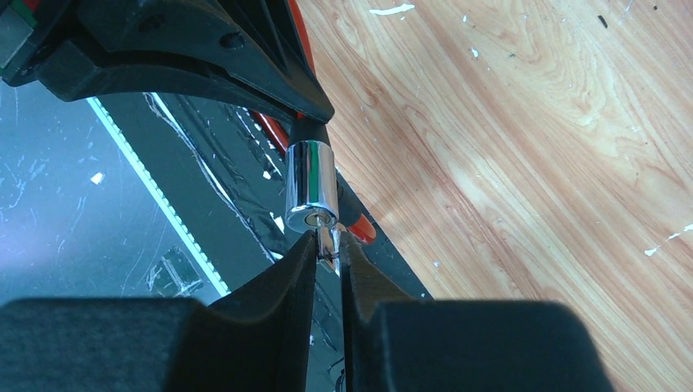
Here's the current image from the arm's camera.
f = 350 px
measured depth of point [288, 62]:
6.6 inches.
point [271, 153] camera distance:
12.0 inches.
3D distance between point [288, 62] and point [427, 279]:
7.8 inches.
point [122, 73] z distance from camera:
4.3 inches.
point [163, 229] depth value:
13.2 inches.
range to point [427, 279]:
11.1 inches.
